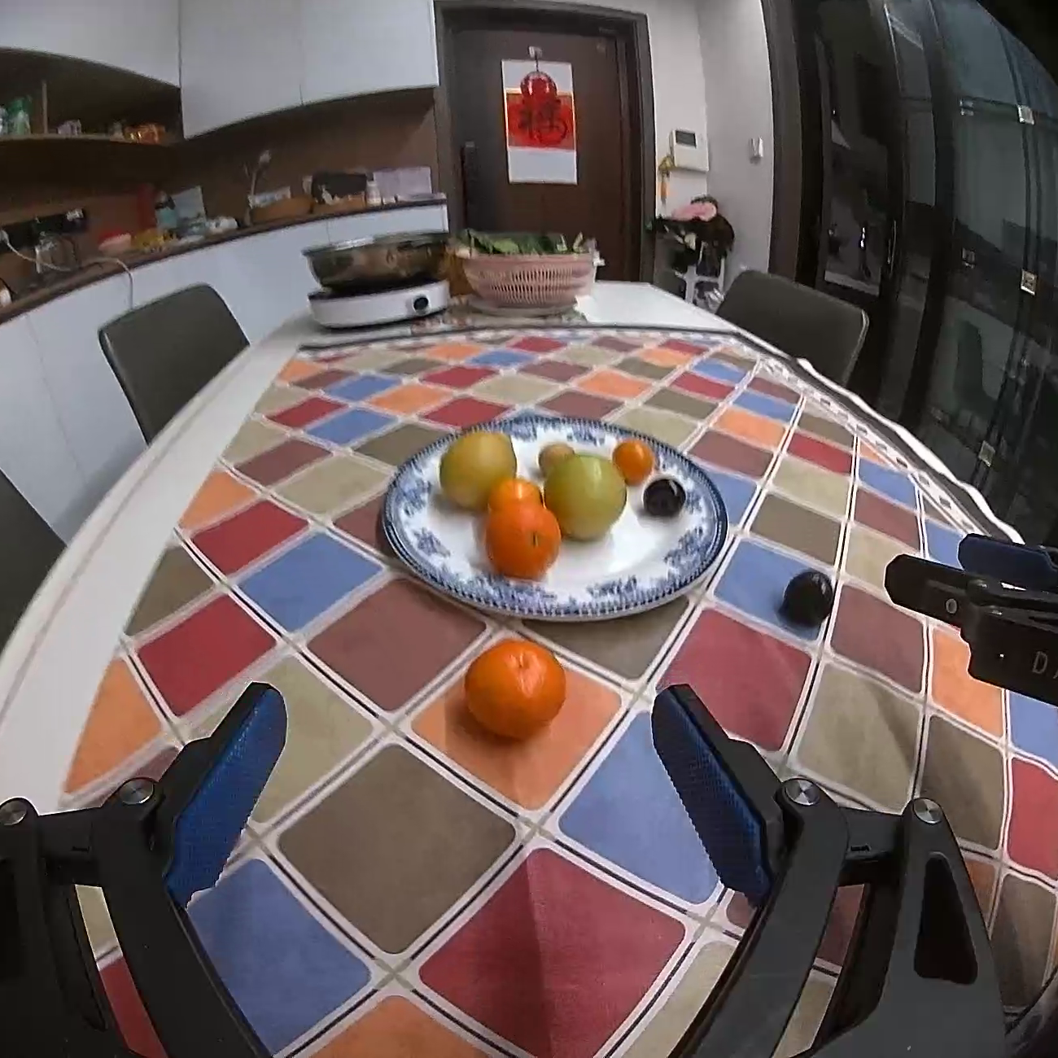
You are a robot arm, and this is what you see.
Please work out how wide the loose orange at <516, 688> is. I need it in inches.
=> 1.6 inches
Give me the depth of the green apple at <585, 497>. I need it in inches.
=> 10.5 inches
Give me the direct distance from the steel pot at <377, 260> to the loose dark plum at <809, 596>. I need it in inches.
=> 29.0 inches
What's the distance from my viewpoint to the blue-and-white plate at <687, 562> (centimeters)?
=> 25.7 centimeters
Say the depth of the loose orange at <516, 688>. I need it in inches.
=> 7.1 inches
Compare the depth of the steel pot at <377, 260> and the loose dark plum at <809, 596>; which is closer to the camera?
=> the loose dark plum
